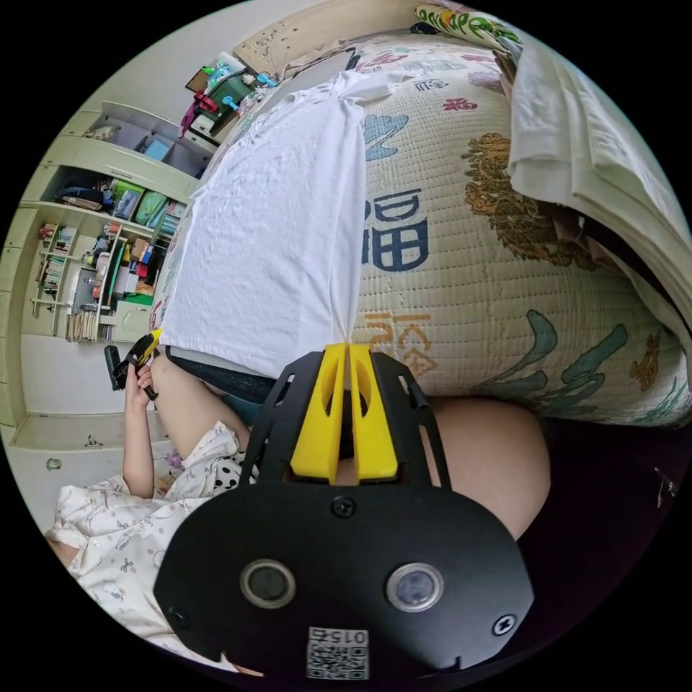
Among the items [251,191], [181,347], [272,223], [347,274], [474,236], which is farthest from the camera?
[181,347]

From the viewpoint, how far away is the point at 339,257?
19.8cm

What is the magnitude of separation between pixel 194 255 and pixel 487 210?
56.5 cm

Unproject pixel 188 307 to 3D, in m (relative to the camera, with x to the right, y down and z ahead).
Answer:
(-0.348, -0.094, 0.360)

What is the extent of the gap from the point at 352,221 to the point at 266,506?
0.775 ft

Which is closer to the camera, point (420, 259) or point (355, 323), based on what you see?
point (420, 259)

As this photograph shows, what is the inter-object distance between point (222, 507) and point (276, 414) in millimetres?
41

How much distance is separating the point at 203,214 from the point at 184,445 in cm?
64.6

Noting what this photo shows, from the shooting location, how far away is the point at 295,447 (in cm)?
6.5

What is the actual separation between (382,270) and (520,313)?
124 millimetres

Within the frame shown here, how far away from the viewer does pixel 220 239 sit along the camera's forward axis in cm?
30.9

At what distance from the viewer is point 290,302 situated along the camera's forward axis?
21.5 centimetres

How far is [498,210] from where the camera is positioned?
0.123m

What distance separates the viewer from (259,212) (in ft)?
0.830

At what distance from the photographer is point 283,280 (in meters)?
0.220

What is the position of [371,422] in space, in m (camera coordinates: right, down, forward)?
(0.009, 0.027, 0.074)

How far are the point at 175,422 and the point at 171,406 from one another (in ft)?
0.161

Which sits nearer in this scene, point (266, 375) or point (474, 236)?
point (474, 236)

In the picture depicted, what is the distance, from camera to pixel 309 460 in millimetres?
61

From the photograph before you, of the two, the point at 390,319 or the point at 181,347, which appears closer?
the point at 390,319

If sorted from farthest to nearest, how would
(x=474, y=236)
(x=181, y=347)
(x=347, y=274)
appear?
1. (x=181, y=347)
2. (x=347, y=274)
3. (x=474, y=236)

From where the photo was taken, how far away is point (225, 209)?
32.2 cm

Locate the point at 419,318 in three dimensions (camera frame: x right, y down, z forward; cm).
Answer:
(6.1, -2.7, 16.4)
